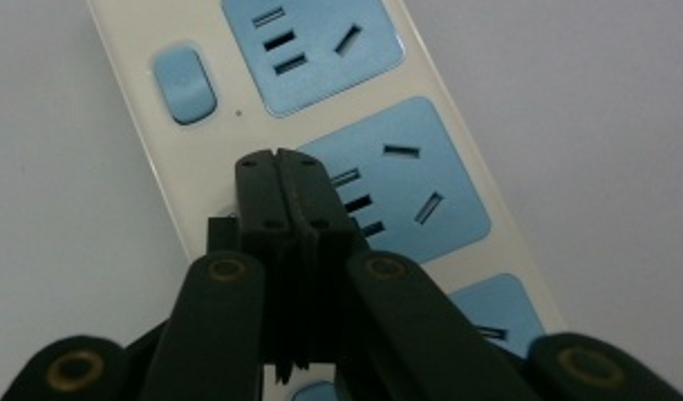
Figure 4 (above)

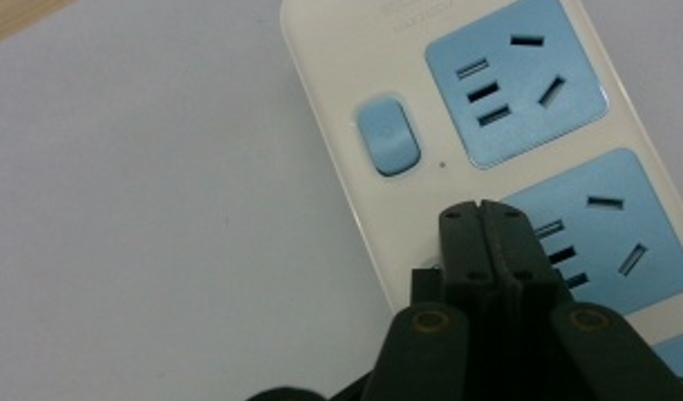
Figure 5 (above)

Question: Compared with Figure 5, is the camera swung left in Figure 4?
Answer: no

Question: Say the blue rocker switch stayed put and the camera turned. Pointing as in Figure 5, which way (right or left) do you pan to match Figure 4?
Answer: right

